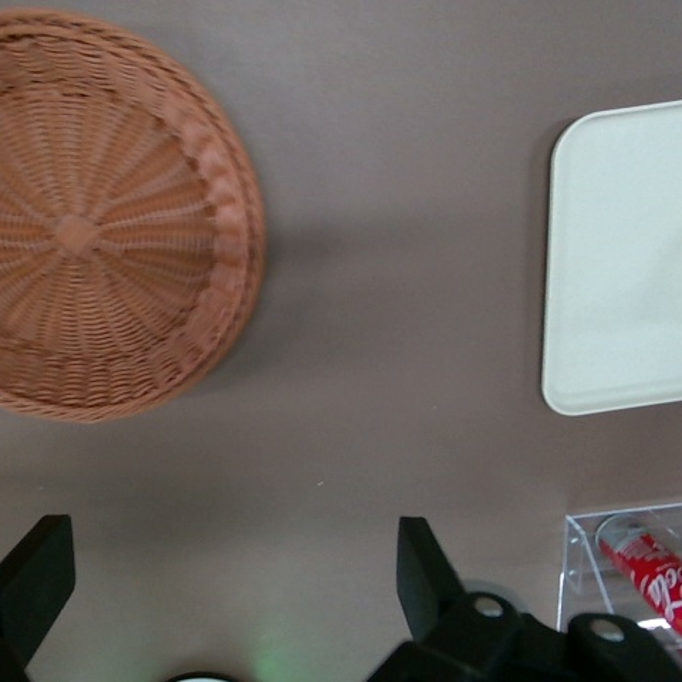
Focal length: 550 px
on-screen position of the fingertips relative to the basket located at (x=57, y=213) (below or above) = below
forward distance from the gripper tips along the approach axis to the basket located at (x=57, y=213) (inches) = 11.5
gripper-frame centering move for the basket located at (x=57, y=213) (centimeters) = left by 16.2; up by 11.2
